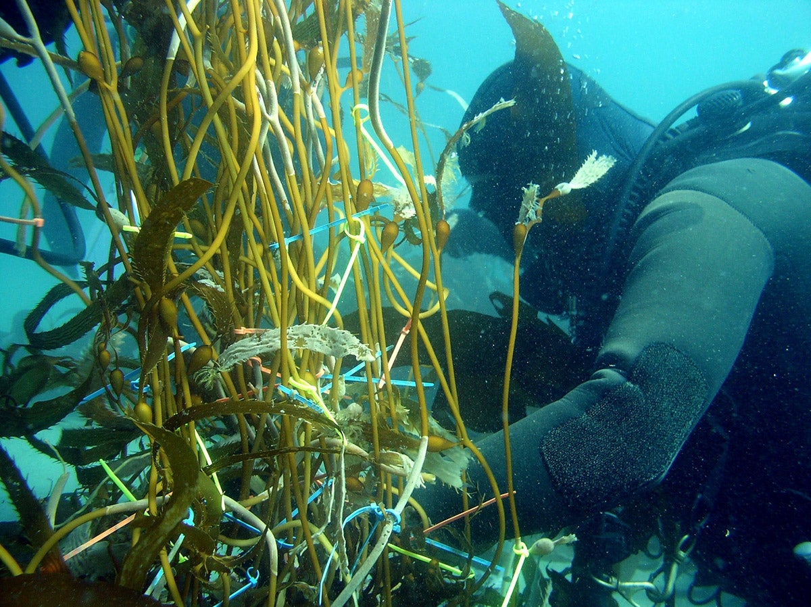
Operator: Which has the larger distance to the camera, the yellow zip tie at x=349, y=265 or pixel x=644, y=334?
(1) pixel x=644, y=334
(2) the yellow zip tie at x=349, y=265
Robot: (1)
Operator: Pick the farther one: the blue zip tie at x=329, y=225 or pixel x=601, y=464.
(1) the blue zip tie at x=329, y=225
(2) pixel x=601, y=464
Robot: (2)
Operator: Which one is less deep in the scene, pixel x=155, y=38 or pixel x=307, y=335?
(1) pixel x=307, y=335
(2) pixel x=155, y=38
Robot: (1)
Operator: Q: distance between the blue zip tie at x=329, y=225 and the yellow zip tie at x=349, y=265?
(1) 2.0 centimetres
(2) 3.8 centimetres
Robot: (2)
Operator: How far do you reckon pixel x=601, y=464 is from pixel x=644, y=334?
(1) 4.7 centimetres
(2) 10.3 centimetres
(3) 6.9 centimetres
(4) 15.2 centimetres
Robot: (4)
